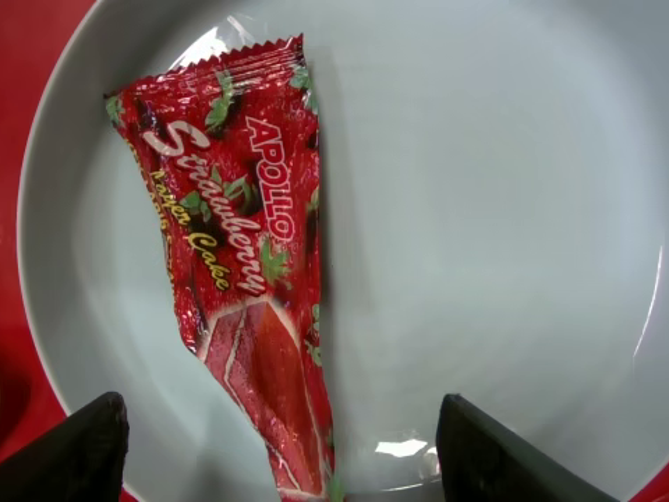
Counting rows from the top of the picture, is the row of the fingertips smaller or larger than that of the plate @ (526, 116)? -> larger
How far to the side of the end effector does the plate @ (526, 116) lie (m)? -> right 0.067 m
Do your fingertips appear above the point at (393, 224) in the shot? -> no
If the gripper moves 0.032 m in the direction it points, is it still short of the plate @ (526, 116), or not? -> yes
